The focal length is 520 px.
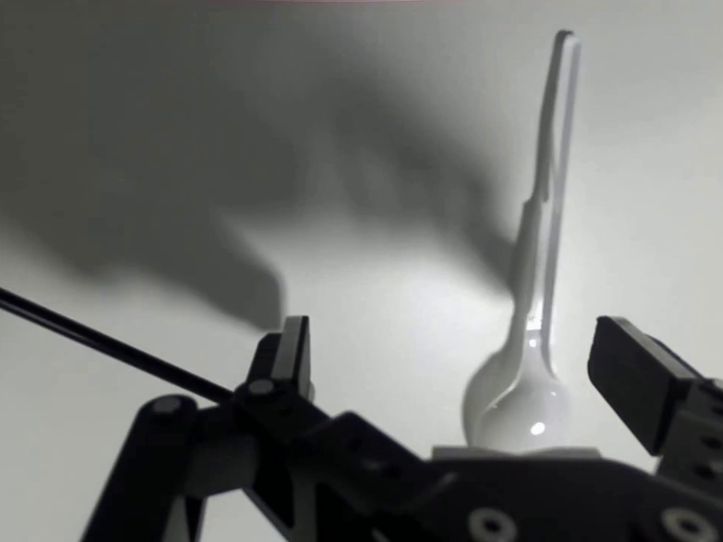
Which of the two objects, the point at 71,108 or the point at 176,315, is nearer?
the point at 71,108

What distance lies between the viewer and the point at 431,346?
0.622 feet

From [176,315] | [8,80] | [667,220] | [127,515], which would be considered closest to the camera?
[127,515]

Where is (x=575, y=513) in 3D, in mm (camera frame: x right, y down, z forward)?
(32, 36, 77)

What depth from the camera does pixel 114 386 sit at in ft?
0.565

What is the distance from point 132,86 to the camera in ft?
0.461

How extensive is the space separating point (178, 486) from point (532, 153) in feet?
0.465

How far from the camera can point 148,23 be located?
136mm

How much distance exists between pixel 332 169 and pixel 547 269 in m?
0.086

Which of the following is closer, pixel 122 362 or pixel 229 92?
pixel 229 92

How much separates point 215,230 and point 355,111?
0.186 ft

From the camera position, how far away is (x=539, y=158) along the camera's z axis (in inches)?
6.72

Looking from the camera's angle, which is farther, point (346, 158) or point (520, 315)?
point (520, 315)

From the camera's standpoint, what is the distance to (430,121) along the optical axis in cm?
16.0

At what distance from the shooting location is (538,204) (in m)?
0.177

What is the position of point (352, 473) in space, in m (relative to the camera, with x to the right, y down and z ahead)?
(-0.002, 0.033, 0.083)

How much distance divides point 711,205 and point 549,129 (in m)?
0.073

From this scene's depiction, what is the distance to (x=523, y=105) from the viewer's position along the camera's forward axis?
16.3 cm

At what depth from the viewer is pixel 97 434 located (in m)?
0.178

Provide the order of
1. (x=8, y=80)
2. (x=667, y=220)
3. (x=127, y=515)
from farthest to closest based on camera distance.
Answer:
(x=667, y=220) > (x=8, y=80) > (x=127, y=515)

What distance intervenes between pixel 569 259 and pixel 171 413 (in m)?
0.144

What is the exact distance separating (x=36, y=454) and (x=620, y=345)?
0.192m

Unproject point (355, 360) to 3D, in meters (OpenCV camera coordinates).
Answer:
(-0.002, 0.032, 0.186)
